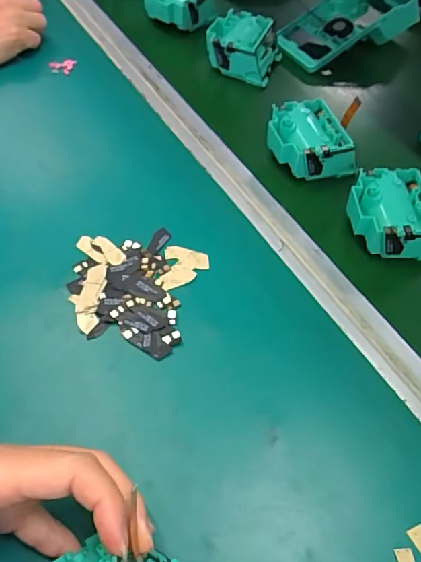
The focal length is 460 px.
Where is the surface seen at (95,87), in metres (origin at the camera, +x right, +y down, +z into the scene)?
(-0.129, -0.217, 0.521)

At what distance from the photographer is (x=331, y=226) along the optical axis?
1.362 feet

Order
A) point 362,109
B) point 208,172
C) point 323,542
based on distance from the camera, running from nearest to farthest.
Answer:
1. point 323,542
2. point 208,172
3. point 362,109

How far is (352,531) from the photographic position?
26.9cm

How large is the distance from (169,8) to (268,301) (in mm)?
421

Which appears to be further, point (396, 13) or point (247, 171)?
point (396, 13)

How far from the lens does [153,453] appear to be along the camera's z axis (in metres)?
0.29

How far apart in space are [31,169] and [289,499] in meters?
0.38

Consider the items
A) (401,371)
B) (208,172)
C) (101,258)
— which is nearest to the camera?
(401,371)

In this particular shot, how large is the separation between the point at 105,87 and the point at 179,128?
0.11 metres

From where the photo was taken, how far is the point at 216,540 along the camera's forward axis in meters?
0.26

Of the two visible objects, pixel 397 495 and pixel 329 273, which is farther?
pixel 329 273

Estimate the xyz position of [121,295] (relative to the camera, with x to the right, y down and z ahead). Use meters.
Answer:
(-0.068, 0.011, 0.351)

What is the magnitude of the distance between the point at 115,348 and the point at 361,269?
21.6cm

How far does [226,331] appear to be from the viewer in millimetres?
344

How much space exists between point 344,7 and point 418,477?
0.61m

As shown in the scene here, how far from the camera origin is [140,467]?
28.4cm

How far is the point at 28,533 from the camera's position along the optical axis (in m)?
0.24

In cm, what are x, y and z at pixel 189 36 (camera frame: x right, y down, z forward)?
(-2.7, -31.7, 60.3)

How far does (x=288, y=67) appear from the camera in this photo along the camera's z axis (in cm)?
57.6

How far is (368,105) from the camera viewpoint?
0.57 meters

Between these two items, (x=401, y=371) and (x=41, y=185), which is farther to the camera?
(x=41, y=185)
